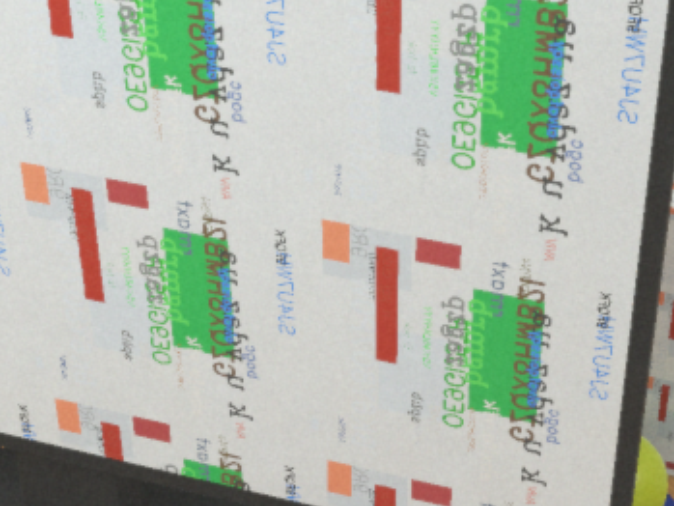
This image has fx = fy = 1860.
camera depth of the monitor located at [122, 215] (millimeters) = 797
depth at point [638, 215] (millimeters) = 711
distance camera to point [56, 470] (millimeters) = 929
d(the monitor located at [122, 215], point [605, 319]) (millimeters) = 211
